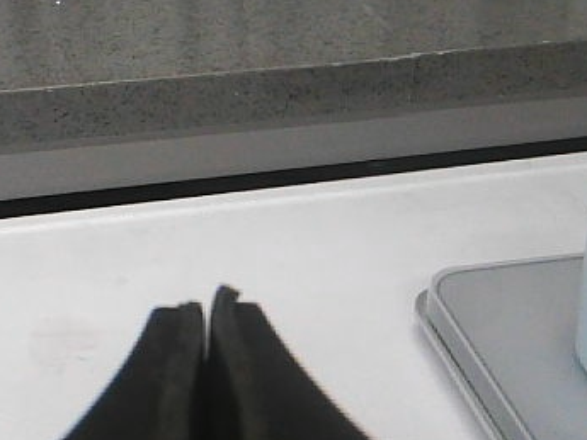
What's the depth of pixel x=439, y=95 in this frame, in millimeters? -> 592 millimeters
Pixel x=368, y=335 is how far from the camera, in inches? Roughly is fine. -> 19 inches
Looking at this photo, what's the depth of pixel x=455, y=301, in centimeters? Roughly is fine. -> 45 centimeters
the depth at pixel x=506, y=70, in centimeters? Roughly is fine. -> 60 centimeters
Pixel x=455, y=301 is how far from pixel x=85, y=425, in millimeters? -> 383 millimeters
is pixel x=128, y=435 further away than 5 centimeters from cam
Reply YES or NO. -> YES
